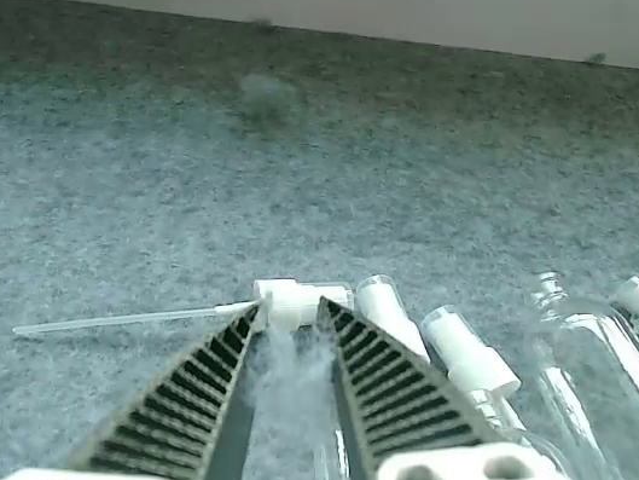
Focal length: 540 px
Operator: how much further is point x=131, y=175 than point x=342, y=364 from the cam
(A) 18 cm (B) 37 cm
Robot: A
Operator: So how far away from us is point x=154, y=405 in this picture?
(A) 20 cm (B) 9 cm (C) 2 cm (D) 5 cm
Robot: B
Operator: What's the depth to point x=585, y=276?
(A) 28 cm (B) 46 cm
Robot: A
Operator: What's the distance from my viewpoint to point x=197, y=335?
(A) 191 cm (B) 47 cm (C) 23 cm (D) 95 cm
Robot: C
